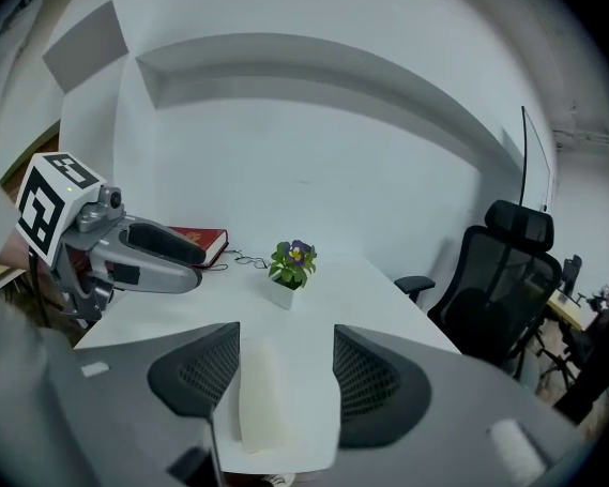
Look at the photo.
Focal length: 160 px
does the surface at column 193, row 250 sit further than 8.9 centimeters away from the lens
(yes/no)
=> yes
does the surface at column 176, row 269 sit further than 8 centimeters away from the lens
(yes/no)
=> yes
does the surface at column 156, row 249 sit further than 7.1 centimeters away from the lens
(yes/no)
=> yes
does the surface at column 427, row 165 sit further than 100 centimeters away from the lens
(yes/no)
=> no
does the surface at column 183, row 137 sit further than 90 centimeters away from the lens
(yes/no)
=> no
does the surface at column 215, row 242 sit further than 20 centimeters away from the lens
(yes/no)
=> yes
